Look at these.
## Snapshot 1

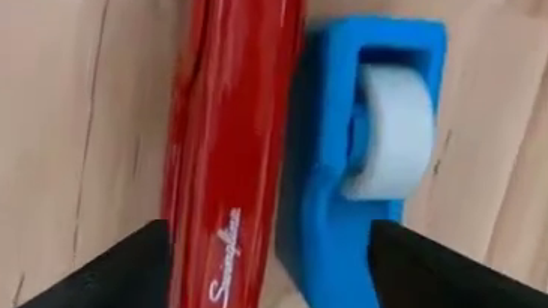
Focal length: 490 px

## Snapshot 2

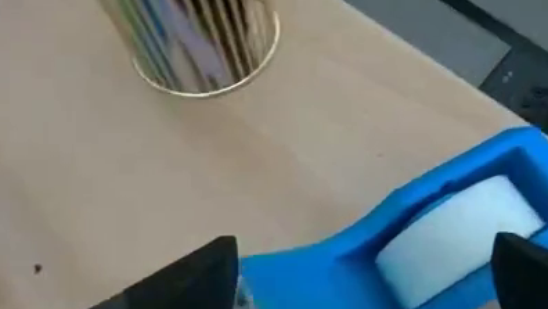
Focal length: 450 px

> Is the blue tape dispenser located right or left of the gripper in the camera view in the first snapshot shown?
right
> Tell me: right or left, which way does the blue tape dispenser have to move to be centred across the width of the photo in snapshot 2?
left
